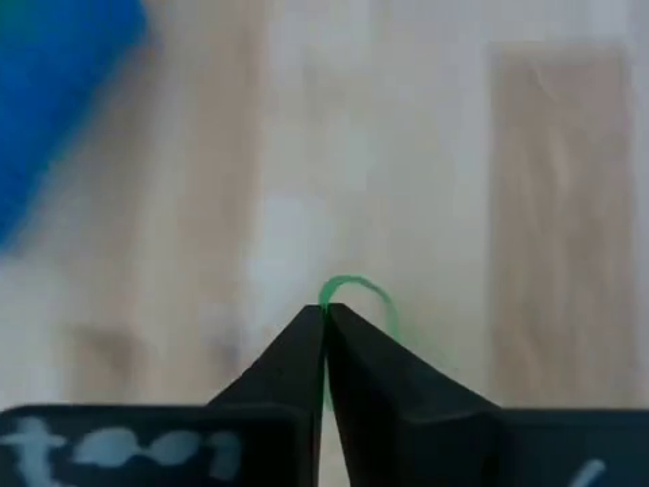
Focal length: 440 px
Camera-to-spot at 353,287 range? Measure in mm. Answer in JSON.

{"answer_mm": 160}

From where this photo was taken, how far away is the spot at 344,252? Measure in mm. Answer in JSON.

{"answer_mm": 162}

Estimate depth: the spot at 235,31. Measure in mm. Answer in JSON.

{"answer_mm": 178}

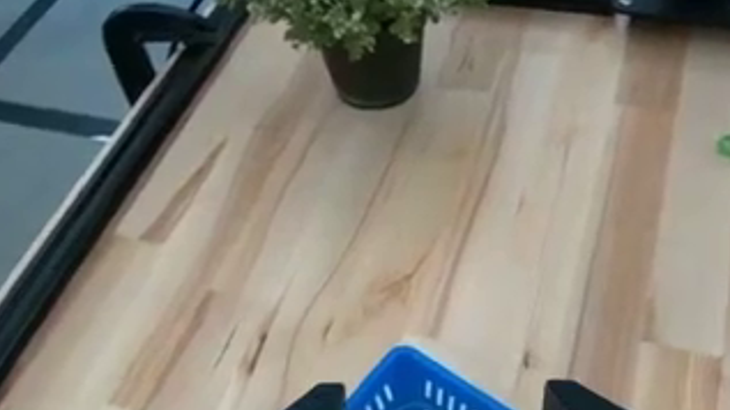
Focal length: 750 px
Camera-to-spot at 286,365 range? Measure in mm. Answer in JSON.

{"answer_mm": 432}

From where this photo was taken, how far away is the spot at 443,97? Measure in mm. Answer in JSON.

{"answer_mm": 571}

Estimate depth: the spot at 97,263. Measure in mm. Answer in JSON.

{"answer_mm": 503}

